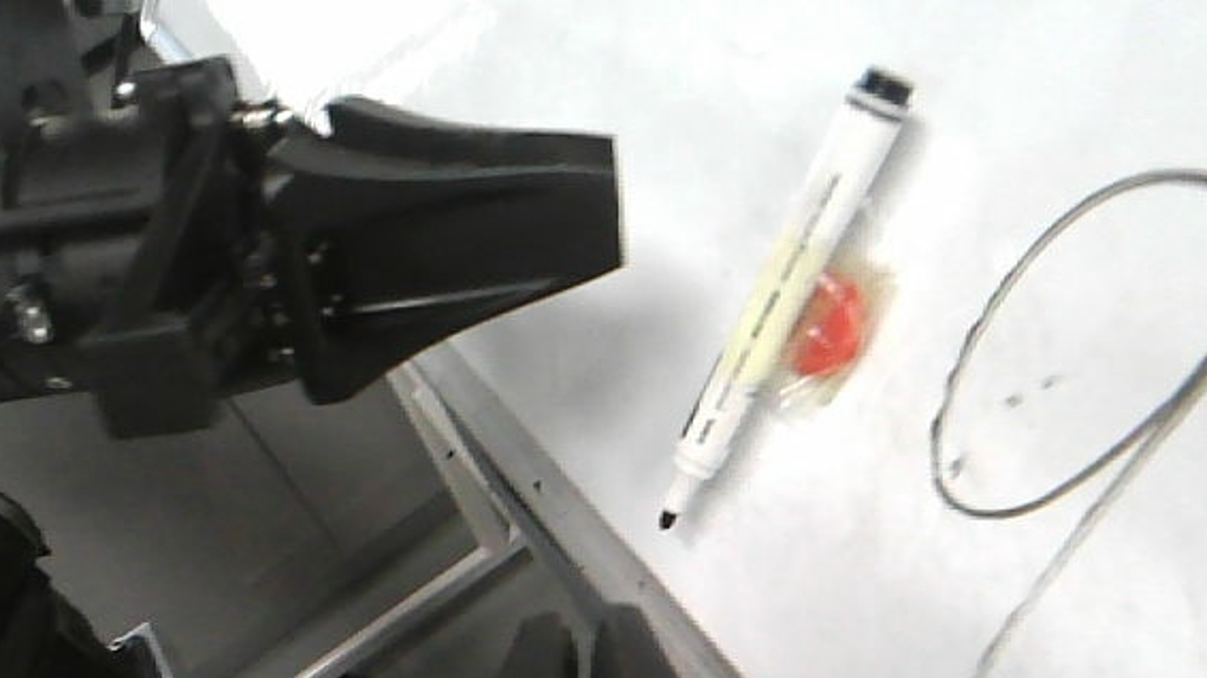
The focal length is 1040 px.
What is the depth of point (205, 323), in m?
0.181
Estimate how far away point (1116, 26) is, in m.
0.240
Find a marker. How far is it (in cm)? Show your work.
Pixel: (868, 122)
Opposite edges: (664, 528), (891, 74)
Apparent size = √((891 - 664)² + (528 - 74)²) = 508 px
True size ≈ 14.7 cm
Depth = focal length × true size / apparent size = 1040 × 14.7 / 508 = 30.1 cm
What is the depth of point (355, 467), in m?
1.302
